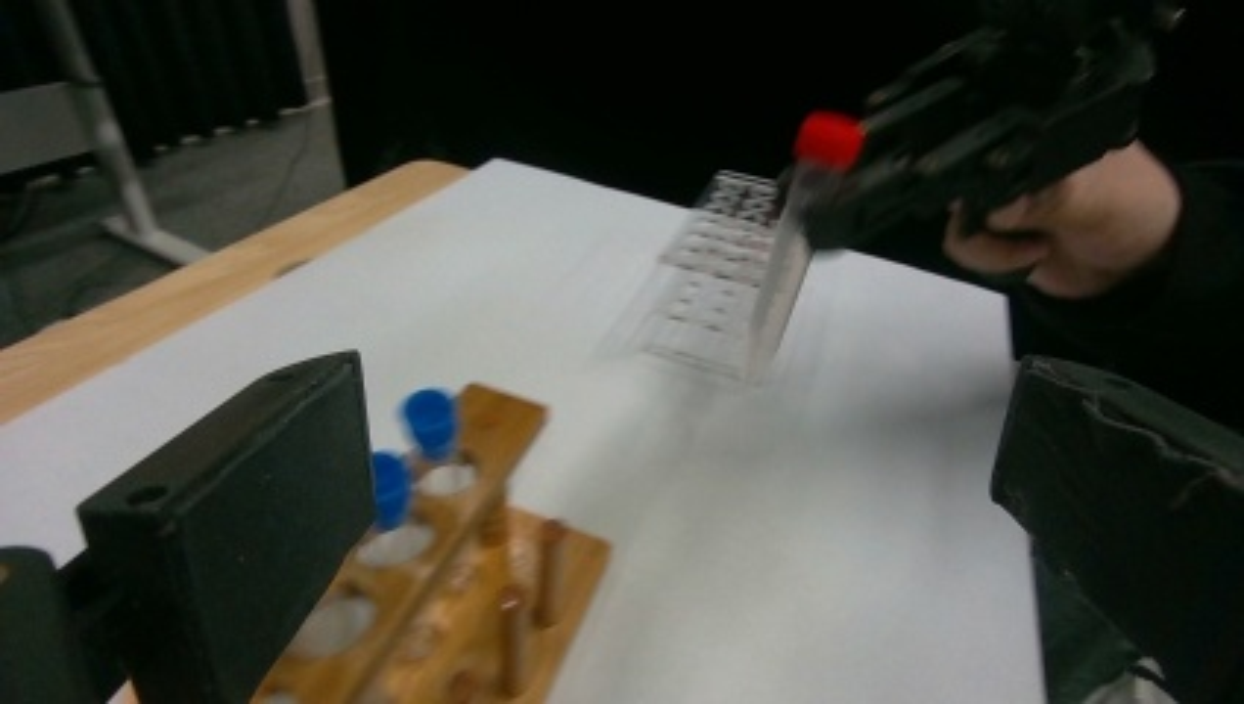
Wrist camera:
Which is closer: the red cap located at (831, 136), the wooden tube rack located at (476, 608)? the red cap
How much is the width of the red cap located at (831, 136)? about 0.021 m
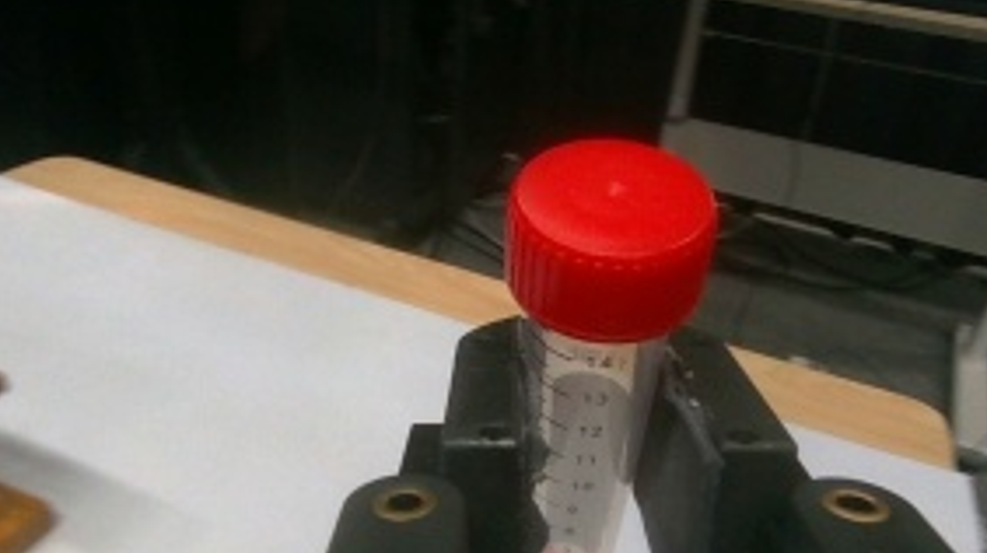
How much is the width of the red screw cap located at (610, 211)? about 0.017 m
